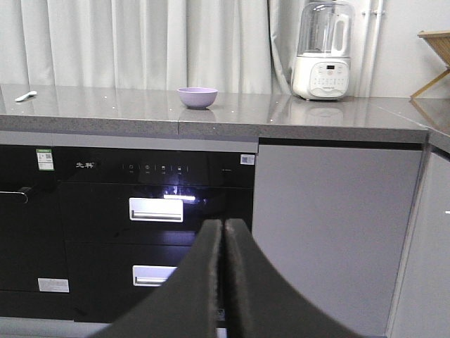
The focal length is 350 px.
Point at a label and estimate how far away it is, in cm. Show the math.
Pixel: (44, 155)
Edge pixels: (43, 148), (46, 169)
Apparent size = √((46 − 43)² + (169 − 148)²) = 21 px
Real size ≈ 6.3 cm
Depth = focal length × real size ÷ apparent size = 350 × 6.3 ÷ 21 = 105.0 cm
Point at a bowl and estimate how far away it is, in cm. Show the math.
Pixel: (199, 98)
Edge pixels: (180, 97), (215, 97)
Apparent size = 215 − 180 = 35 px
Real size ≈ 11.4 cm
Depth = focal length × real size ÷ apparent size = 350 × 11.4 ÷ 35 = 114.0 cm
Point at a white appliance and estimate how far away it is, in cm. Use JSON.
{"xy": [320, 75], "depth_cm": 133.3}
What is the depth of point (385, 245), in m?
1.079
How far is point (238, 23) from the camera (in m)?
1.517
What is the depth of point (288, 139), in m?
0.986
